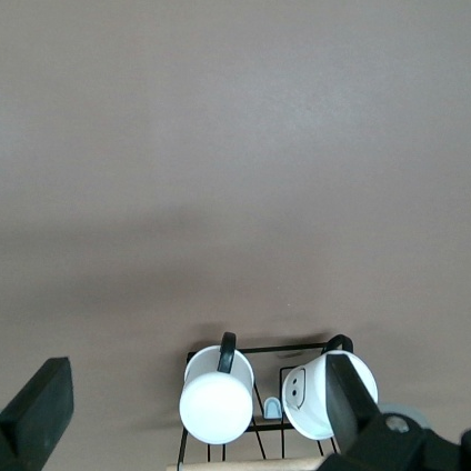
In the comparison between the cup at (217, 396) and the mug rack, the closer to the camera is the cup.
